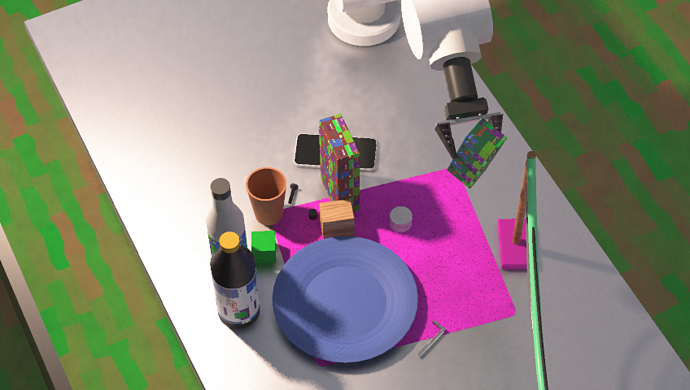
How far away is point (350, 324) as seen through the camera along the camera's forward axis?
2.266 m

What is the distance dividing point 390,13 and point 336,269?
53.9 centimetres

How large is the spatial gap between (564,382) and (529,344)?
0.084 metres

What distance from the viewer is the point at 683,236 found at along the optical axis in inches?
127.48

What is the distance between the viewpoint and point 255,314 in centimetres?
225.7

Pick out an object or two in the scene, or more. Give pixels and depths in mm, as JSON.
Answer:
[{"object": "bottle", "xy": [235, 283], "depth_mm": 2149}, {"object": "block", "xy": [337, 218], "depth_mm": 2319}]

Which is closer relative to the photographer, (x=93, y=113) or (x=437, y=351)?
(x=437, y=351)

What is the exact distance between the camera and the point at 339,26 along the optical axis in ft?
8.459

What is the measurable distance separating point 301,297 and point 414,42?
0.461 metres

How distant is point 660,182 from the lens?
3323 millimetres

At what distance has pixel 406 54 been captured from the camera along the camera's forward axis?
2.584m

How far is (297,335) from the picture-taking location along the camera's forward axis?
2.243 metres

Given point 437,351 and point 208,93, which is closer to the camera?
point 437,351

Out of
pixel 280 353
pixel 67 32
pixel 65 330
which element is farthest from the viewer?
pixel 65 330

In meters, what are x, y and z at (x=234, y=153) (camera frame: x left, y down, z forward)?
(0.192, -0.073, 2.462)

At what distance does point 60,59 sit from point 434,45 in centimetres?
80.9

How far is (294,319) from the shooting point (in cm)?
226.4

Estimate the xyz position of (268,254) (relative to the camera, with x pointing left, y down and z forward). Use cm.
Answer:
(12.6, 9.8, 231.5)
